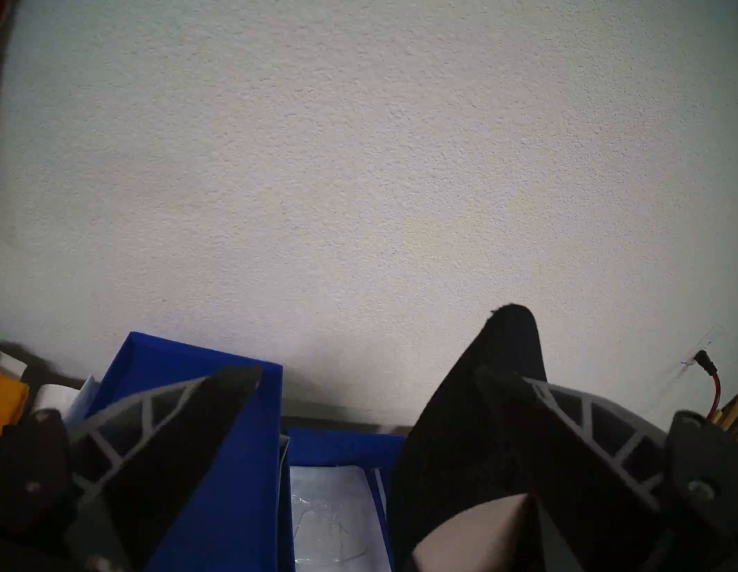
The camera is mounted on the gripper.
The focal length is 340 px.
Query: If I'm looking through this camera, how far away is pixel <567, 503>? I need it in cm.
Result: About 6.6 cm
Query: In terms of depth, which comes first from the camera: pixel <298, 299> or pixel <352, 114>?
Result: Pixel <352, 114>
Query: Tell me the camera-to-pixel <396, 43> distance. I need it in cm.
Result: About 22.6 cm
